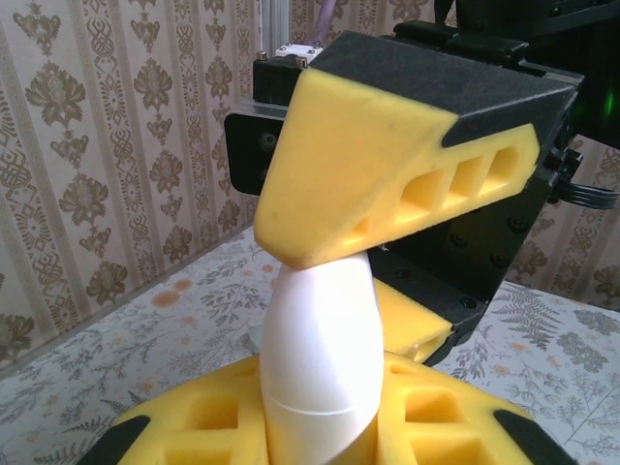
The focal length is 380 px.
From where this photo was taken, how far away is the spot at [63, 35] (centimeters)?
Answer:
43.9
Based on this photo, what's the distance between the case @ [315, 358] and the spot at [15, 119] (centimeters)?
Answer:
51.5
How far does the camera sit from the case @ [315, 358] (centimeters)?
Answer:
5.7
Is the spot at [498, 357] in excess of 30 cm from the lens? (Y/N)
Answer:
Y
